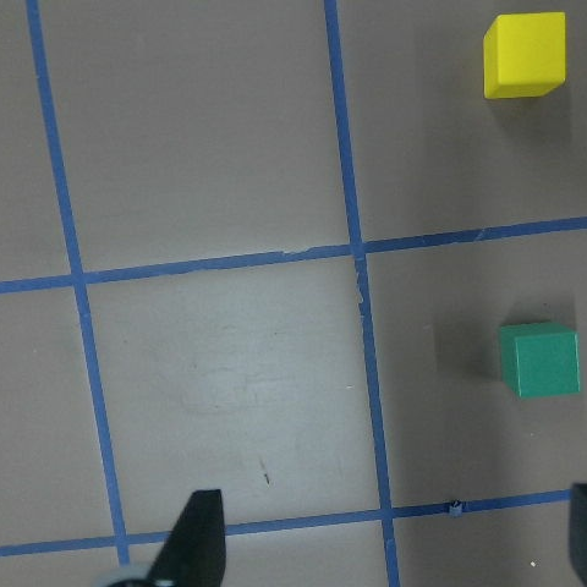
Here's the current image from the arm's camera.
Say the depth of the green block at (538,351). I need it in centimetres. A rough figure will do. Answer: 44
What's the actual width across the green block at (538,351) in centimetres? A rough figure will do. Answer: 6
